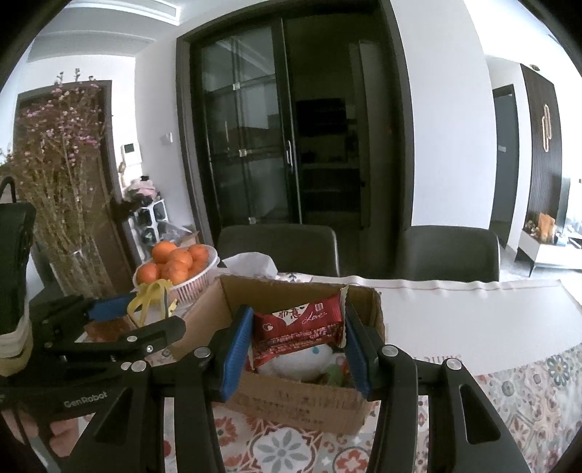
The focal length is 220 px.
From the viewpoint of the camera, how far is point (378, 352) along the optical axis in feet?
0.237

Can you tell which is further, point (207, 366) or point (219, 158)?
point (219, 158)

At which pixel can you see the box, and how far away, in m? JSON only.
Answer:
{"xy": [298, 403], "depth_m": 0.184}

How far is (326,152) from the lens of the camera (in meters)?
1.394

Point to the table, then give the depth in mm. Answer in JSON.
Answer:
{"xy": [454, 317], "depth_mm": 376}

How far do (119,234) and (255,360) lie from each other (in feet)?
6.924

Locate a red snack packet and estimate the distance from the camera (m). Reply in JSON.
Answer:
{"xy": [298, 329], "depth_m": 0.102}

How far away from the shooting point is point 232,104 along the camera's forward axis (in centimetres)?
129.6

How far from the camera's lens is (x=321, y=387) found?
15.9 cm

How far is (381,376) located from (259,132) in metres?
1.554

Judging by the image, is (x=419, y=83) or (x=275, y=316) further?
(x=419, y=83)

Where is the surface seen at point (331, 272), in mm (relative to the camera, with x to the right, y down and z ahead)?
(97, 58, 585)

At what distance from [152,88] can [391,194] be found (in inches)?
82.75

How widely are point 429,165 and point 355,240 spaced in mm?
780

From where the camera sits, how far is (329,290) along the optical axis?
0.287m

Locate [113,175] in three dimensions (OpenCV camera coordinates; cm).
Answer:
(-147.8, -61.4, 131.5)

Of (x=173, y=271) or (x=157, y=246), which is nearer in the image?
(x=173, y=271)

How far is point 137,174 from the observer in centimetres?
156.7

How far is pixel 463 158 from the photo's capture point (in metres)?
0.954

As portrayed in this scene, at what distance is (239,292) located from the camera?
1.088 ft
